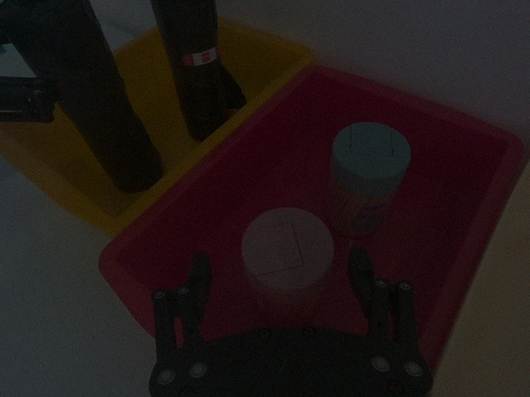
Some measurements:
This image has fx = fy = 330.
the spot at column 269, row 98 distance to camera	26.6 cm
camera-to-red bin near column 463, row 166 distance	25.4 cm
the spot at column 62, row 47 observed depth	18.4 cm
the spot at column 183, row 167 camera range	22.5 cm
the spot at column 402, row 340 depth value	12.1 cm
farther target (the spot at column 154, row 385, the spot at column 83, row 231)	The spot at column 83, row 231
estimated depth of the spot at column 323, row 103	30.0 cm
